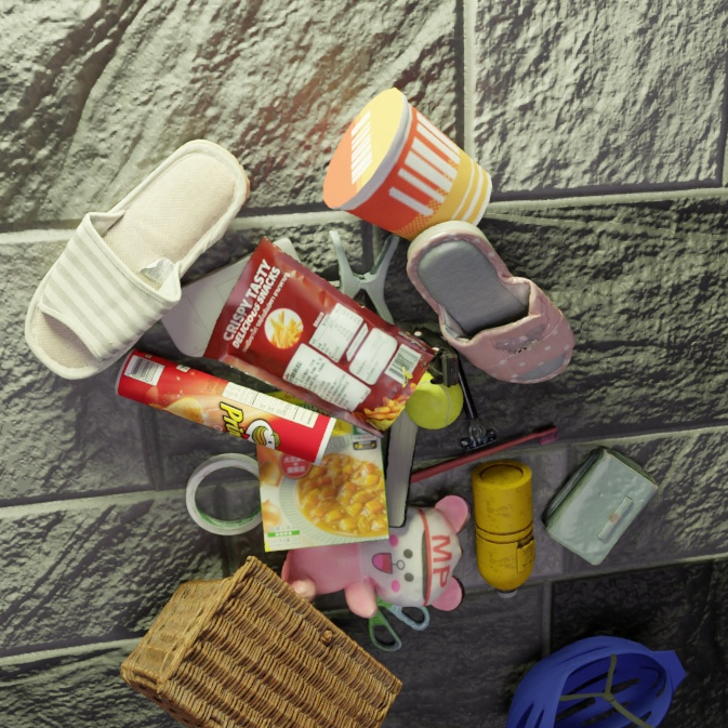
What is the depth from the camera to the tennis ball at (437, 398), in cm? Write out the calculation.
Opposite edges: (456, 384), (428, 430)
True size across the view ≈ 5.8 cm
Size in pixels = √((456 - 428)² + (430 - 384)²) = 54 px
Focal length ≈ 990 px
Depth = focal length · true size / size in pixels = 990 · 5.8 / 54 = 106.3 cm
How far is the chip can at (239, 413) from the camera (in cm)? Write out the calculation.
Opposite edges: (121, 369), (328, 443)
True size across the view ≈ 22.3 cm
Size in pixels = √((328 - 121)² + (443 - 369)²) = 220 px
Depth = focal length · true size / size in pixels = 990 · 22.3 / 220 = 100.3 cm
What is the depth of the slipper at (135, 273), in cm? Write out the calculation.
Opposite edges: (213, 142), (55, 374)
True size across the view ≈ 26.8 cm
Size in pixels = √((213 - 55)² + (374 - 142)²) = 281 px
Depth = focal length · true size / size in pixels = 990 · 26.8 / 281 = 94.4 cm
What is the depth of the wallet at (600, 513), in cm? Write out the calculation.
Opposite edges: (632, 460), (564, 547)
True size across the view ≈ 13.4 cm
Size in pixels = √((632 - 564)² + (547 - 460)²) = 110 px
Depth = focal length · true size / size in pixels = 990 · 13.4 / 110 = 120.6 cm
